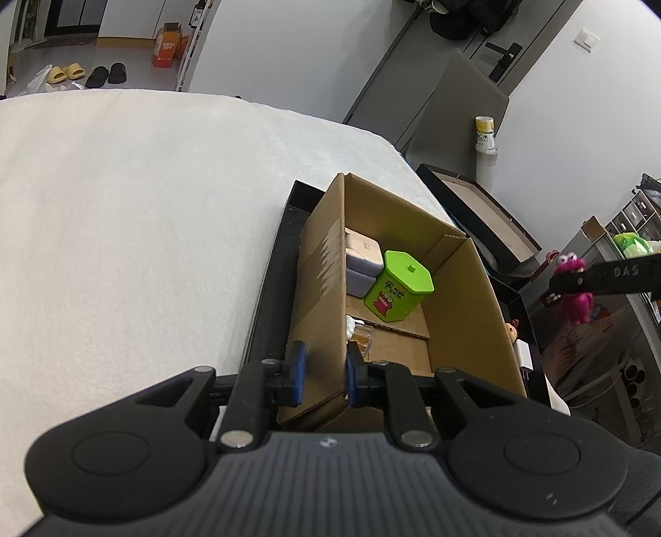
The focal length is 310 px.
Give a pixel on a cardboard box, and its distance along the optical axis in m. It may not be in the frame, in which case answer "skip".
[322, 289], 0.183 metres

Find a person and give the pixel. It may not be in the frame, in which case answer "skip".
skip

